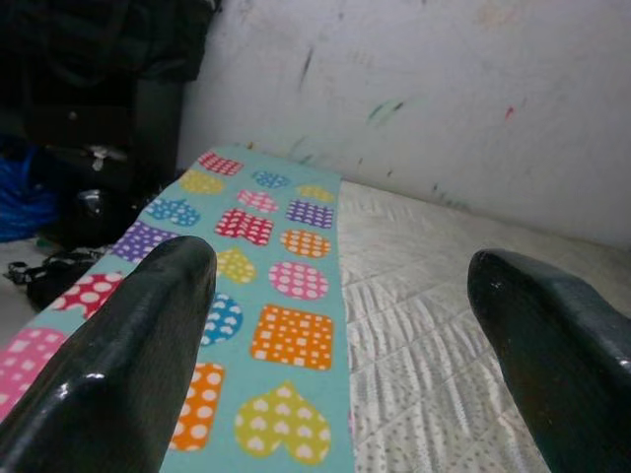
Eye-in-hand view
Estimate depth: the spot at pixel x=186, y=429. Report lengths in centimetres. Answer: Estimated at 48.2 centimetres.
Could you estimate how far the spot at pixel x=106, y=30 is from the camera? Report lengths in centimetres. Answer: I'd estimate 91.3 centimetres.
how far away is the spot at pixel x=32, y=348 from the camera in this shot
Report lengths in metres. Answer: Roughly 0.515 metres.
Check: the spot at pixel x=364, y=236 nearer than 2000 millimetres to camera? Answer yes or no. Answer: Yes
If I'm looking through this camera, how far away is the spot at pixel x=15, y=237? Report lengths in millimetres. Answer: Roughly 1220 millimetres from the viewpoint.
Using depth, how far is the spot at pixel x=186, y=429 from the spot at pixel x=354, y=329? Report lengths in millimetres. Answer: 341 millimetres
